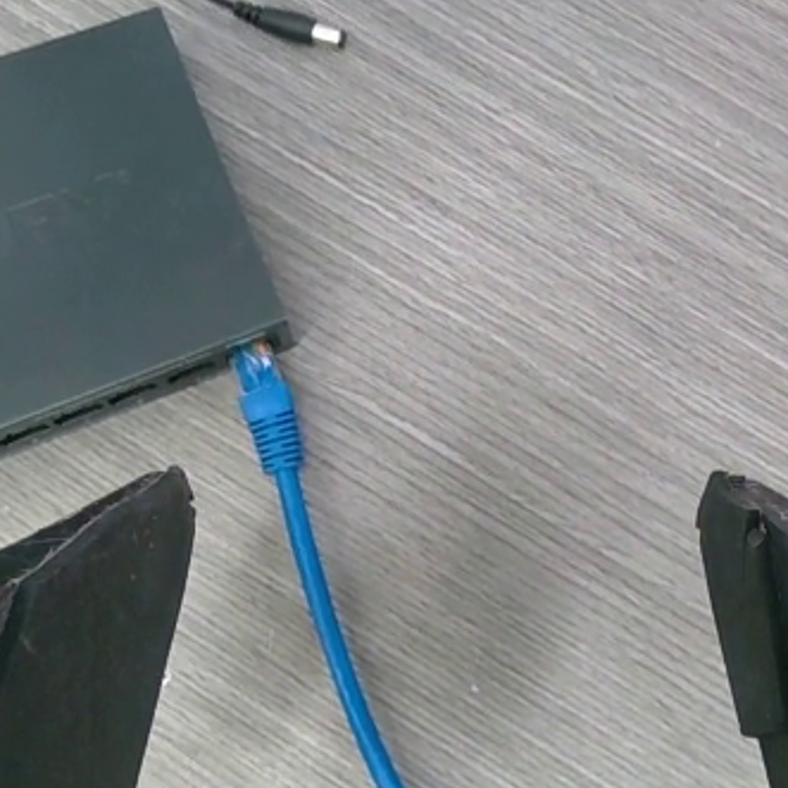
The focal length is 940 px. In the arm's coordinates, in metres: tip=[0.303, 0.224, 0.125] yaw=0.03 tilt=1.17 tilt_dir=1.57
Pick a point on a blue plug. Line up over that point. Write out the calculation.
Blue plug: pixel (265, 420)
Where the gripper would land: (423, 575)
Error right in the picture ≈ -0.043 m
Error up in the picture ≈ 0.037 m
Picture right, in the arm's axes = (cos(yaw), sin(yaw)) = (cos(0.03), sin(0.03)) = (1.000, 0.030)
Picture up, in the arm's axes = (-sin(yaw), cos(yaw)) = (-0.030, 1.000)
Move = error right · picture right + error up · picture up = -0.043 · (1.000, 0.030) + 0.037 · (-0.030, 1.000) = (-0.044, 0.036) m
New position = tip + move = (0.303, 0.224) + (-0.044, 0.036) = (0.259, 0.260) m
Length of the move = √((-0.044)² + 0.036²) = 0.057 m
Lined up before moving (within 0.02 m)? 0.057 ≥ 0.02, so no
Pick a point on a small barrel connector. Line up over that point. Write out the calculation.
Small barrel connector: pixel (291, 29)
Where the gripper would land: (423, 575)
Error right in the picture ≈ -0.044 m
Error up in the picture ≈ 0.163 m
Picture right, in the arm's axes = (cos(yaw), sin(yaw)) = (cos(0.03), sin(0.03)) = (1.000, 0.030)
Picture up, in the arm's axes = (-sin(yaw), cos(yaw)) = (-0.030, 1.000)
Move = error right · picture right + error up · picture up = -0.044 · (1.000, 0.030) + 0.163 · (-0.030, 1.000) = (-0.049, 0.162) m
New position = tip + move = (0.303, 0.224) + (-0.049, 0.162) = (0.254, 0.386) m
Length of the move = √((-0.049)² + 0.162²) = 0.169 m
Lined up before moving (within 0.02 m)? 0.169 ≥ 0.02, so no
